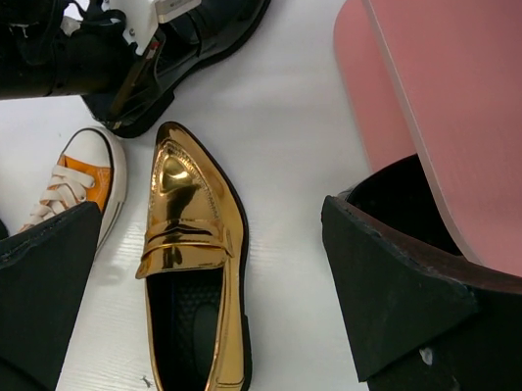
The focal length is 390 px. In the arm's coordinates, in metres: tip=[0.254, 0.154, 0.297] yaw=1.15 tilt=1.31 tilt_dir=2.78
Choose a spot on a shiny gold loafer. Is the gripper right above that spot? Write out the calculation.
Shiny gold loafer: pixel (192, 268)
Spot straight below the gripper: (284, 285)
Error right in the picture ≈ -0.067 m
Error up in the picture ≈ 0.006 m
Picture right, in the arm's axes = (cos(yaw), sin(yaw)) = (cos(1.15), sin(1.15)) = (0.408, 0.913)
Picture up, in the arm's axes = (-sin(yaw), cos(yaw)) = (-0.913, 0.408)
Move = error right * picture right + error up * picture up = -0.067 * (0.408, 0.913) + 0.006 * (-0.913, 0.408) = (-0.033, -0.059) m
New position = tip + move = (0.254, 0.154) + (-0.033, -0.059) = (0.221, 0.095) m
Distance to move = sqrt((-0.033)^2 + (-0.059)^2) = 0.068 m
Lined up (within 0.02 m)? 0.068 >= 0.02, so no
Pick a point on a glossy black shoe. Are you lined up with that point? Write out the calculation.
Glossy black shoe: pixel (205, 35)
Spot straight below the gripper: (284, 285)
Error right in the picture ≈ -0.059 m
Error up in the picture ≈ 0.259 m
Picture right, in the arm's axes = (cos(yaw), sin(yaw)) = (cos(1.15), sin(1.15)) = (0.408, 0.913)
Picture up, in the arm's axes = (-sin(yaw), cos(yaw)) = (-0.913, 0.408)
Move = error right * picture right + error up * picture up = -0.059 * (0.408, 0.913) + 0.259 * (-0.913, 0.408) = (-0.261, 0.052) m
New position = tip + move = (0.254, 0.154) + (-0.261, 0.052) = (-0.007, 0.206) m
Distance to move = sqrt((-0.261)^2 + 0.052^2) = 0.266 m
Lined up (within 0.02 m)? 0.266 >= 0.02, so no
